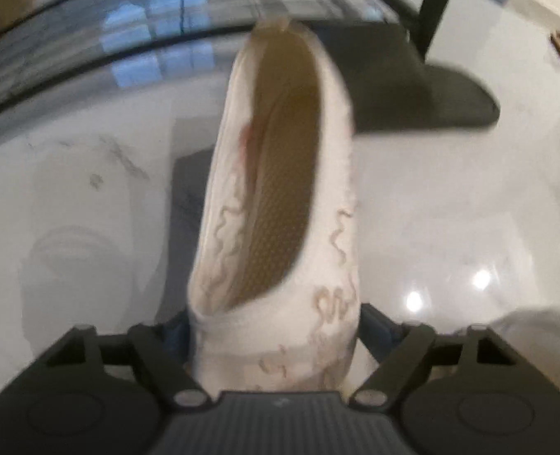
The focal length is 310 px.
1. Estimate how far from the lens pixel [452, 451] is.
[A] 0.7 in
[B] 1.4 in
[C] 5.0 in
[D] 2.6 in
B
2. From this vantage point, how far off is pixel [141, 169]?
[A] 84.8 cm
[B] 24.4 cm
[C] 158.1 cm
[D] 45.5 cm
B
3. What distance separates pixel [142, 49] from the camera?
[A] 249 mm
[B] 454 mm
A
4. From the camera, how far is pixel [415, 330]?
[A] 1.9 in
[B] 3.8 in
B
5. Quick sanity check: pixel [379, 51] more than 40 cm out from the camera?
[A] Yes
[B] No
B
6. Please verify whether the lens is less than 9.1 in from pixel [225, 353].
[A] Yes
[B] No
A
